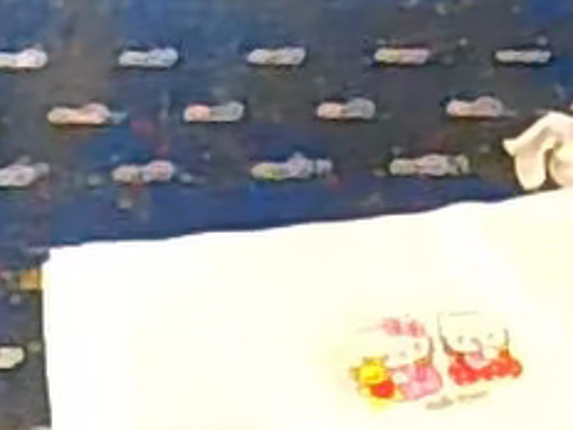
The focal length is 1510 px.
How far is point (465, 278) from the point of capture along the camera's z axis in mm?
770

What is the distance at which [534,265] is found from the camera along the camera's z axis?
0.78 meters

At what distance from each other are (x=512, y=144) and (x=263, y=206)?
0.492 ft

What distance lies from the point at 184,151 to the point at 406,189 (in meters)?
0.13

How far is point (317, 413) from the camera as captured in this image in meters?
0.72

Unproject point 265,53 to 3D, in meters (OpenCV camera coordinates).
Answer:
(-0.013, -0.100, 0.939)

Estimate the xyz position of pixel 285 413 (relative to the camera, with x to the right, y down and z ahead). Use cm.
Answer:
(0.0, 9.4, 72.2)

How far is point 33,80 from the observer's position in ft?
3.01

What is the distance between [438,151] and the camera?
34.48 inches

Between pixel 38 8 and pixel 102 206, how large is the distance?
0.615 feet

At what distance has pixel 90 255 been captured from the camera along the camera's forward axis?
2.566 ft

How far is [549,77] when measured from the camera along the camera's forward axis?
0.92 meters

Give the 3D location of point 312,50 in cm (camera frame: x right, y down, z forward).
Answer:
(1.6, -10.2, 94.3)

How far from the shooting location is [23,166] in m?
0.86

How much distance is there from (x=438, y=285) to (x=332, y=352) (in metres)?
0.07

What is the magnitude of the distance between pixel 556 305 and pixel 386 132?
0.18 meters

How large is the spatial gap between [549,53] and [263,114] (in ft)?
0.61

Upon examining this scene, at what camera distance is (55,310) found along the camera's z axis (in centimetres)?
77.0
